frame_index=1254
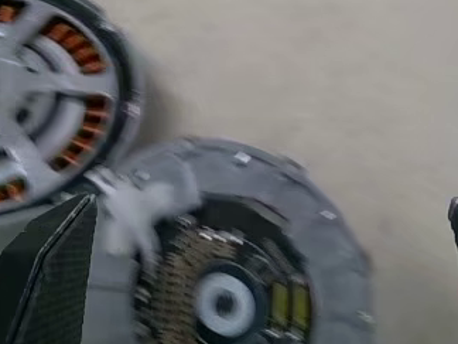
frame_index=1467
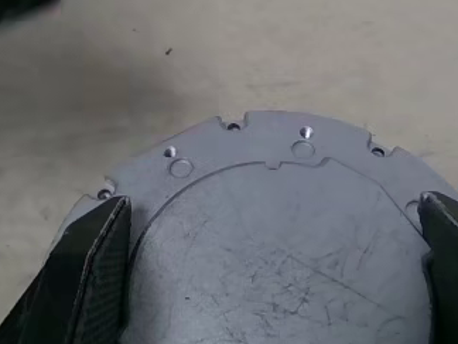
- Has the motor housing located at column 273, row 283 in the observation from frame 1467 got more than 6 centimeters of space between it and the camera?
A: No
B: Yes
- B: Yes
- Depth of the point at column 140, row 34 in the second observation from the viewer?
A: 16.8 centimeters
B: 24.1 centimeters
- A: 16.8 centimeters
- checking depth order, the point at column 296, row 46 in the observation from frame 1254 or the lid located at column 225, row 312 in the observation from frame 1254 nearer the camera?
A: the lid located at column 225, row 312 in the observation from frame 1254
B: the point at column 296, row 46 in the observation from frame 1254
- A: the lid located at column 225, row 312 in the observation from frame 1254
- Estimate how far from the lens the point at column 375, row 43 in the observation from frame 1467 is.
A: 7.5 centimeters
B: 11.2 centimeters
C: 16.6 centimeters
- C: 16.6 centimeters
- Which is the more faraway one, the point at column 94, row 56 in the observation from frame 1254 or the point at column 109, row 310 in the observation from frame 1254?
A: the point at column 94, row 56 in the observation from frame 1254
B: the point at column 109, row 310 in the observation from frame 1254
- A: the point at column 94, row 56 in the observation from frame 1254
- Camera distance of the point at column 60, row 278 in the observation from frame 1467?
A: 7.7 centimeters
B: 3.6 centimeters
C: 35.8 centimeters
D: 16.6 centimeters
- A: 7.7 centimeters
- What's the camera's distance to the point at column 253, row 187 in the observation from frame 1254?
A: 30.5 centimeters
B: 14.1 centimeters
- B: 14.1 centimeters
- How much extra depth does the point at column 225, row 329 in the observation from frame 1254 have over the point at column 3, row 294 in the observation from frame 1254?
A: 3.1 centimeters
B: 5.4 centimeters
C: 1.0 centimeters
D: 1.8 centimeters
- B: 5.4 centimeters
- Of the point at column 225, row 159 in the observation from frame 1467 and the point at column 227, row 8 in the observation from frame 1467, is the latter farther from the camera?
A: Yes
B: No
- A: Yes
